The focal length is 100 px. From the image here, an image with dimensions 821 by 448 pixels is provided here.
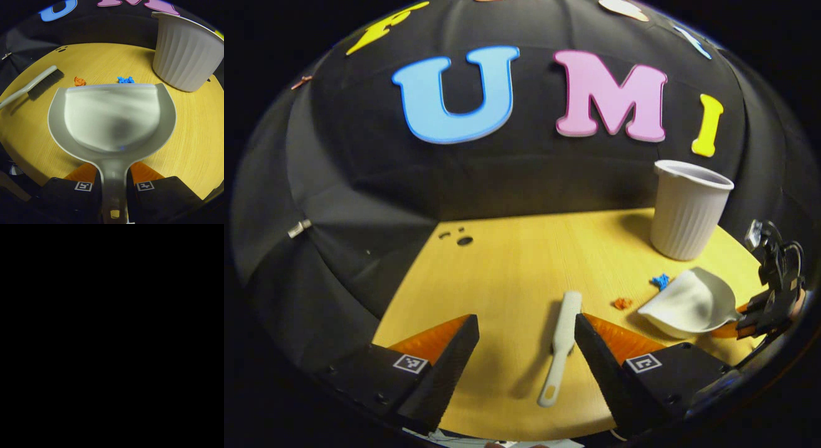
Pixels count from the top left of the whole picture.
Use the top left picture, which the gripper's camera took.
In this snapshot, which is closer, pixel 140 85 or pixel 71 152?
pixel 71 152

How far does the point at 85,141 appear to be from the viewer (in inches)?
6.26

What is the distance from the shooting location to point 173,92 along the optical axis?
229 mm

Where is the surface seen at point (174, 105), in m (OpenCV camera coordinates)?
(0.098, -0.013, 0.133)

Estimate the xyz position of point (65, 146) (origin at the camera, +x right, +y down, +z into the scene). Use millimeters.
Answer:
(-66, 55, 121)

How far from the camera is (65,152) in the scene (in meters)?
0.17

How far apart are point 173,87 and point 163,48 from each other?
0.13 m

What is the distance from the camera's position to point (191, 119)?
0.602 feet

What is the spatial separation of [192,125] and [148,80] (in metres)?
0.18

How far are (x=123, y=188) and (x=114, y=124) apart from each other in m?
0.12

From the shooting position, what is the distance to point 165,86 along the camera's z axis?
154 mm

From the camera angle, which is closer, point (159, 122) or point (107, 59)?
point (159, 122)

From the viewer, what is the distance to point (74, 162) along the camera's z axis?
0.16 meters

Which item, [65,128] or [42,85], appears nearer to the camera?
[65,128]

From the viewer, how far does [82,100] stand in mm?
184

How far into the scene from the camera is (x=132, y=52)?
35.6cm

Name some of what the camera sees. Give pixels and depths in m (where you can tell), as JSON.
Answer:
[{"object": "broom", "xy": [21, 90]}, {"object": "dustpan", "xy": [112, 115], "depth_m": 0.173}, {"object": "bin", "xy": [187, 55]}, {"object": "desktop", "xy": [193, 130], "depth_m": 0.169}]

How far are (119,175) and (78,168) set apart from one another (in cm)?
5.2
